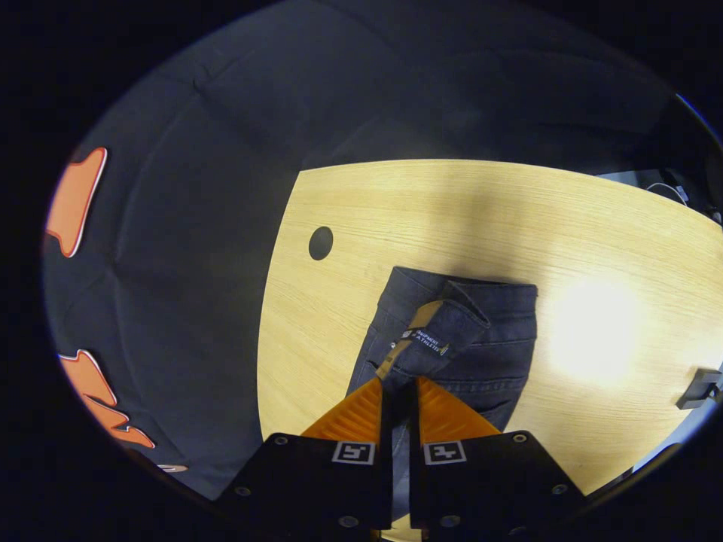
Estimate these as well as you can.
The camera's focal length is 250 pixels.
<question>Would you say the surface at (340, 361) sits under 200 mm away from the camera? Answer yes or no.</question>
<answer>no</answer>
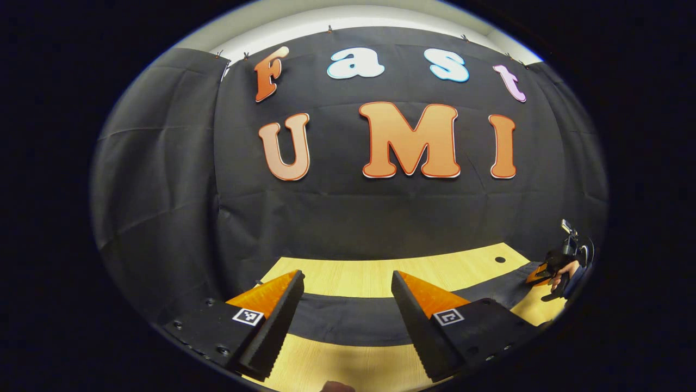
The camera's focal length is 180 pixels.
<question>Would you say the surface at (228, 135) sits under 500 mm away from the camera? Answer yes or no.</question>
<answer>no</answer>
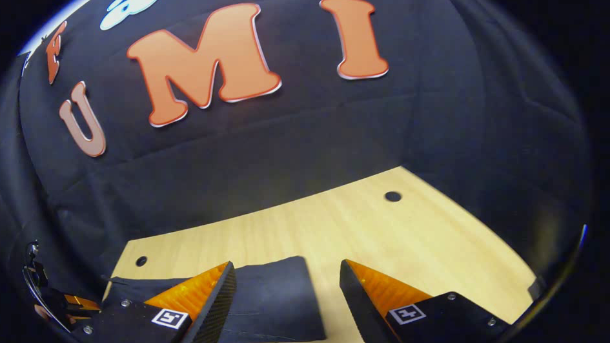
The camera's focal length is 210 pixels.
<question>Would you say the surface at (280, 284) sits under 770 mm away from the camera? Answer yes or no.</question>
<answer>yes</answer>
